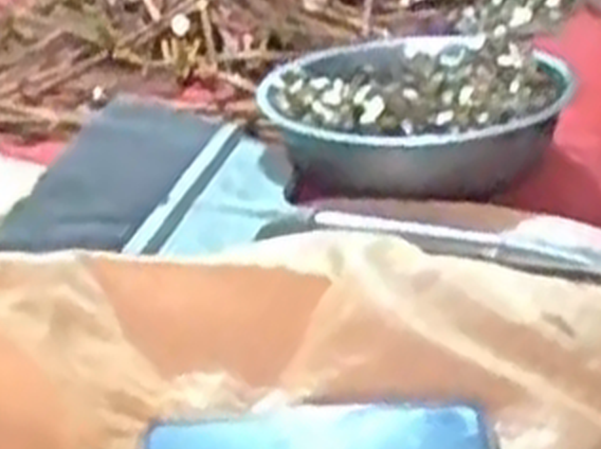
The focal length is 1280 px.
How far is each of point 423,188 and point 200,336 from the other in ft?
0.77

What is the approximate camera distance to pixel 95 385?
60.3 centimetres

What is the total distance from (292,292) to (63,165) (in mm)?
222

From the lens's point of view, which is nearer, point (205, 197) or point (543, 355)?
point (543, 355)

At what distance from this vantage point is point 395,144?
0.81 meters

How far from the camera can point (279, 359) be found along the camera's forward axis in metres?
0.65

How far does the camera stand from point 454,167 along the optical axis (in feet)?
2.70

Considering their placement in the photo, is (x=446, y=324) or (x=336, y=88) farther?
(x=336, y=88)

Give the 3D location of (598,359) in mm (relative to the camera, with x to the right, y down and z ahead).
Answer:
(150, 68, 638)

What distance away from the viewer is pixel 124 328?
0.64 m

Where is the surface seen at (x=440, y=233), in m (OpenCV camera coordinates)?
(0.083, 0.006, 0.757)

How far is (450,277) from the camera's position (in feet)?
2.20

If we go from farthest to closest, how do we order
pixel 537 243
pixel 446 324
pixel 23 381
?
pixel 537 243 > pixel 446 324 > pixel 23 381

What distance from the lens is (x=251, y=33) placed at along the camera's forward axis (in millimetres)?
1119

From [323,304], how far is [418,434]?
109 mm

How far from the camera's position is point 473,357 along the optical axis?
62.1cm

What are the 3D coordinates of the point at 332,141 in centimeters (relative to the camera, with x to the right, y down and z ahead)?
(2.1, -5.3, 81.4)

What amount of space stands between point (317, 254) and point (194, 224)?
13.2cm

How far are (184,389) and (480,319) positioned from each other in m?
0.15

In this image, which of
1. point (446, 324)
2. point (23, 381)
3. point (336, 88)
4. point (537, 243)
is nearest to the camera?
point (23, 381)

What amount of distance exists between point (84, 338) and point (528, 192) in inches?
13.64

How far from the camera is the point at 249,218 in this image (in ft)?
2.50

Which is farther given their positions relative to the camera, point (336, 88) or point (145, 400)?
point (336, 88)
